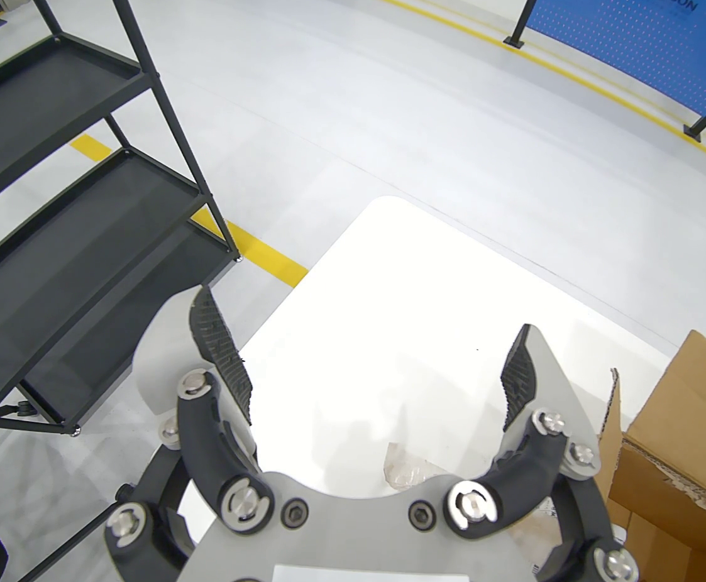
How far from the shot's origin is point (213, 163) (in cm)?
138.2

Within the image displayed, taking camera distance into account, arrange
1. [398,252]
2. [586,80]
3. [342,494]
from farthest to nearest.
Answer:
1. [586,80]
2. [398,252]
3. [342,494]

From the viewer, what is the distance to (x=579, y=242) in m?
1.363

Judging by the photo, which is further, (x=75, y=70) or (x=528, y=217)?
(x=528, y=217)

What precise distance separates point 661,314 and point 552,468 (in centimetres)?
174.7

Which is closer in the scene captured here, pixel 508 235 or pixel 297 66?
pixel 508 235

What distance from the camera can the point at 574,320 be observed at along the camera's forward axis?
0.494m

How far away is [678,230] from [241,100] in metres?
2.400

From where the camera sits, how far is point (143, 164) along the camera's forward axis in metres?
0.932

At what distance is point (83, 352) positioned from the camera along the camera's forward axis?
0.932 meters

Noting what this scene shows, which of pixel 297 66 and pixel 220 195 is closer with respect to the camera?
pixel 220 195

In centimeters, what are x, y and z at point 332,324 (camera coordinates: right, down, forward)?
(-3.0, 5.1, 45.1)

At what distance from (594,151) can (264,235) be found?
1.883 meters

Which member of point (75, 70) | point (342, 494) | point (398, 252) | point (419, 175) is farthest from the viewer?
point (419, 175)

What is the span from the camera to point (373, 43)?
6.333 feet

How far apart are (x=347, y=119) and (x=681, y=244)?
1834mm

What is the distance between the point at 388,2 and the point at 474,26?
0.662 meters

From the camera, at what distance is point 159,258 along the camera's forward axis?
3.609ft

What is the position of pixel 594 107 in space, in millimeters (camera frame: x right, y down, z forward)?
(1559, -1188, 1870)

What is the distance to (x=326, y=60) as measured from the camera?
1.804 m

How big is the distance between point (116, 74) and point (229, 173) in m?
0.788

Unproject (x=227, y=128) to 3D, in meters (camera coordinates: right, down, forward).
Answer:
(-0.622, -0.805, 1.491)

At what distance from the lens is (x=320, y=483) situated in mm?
353
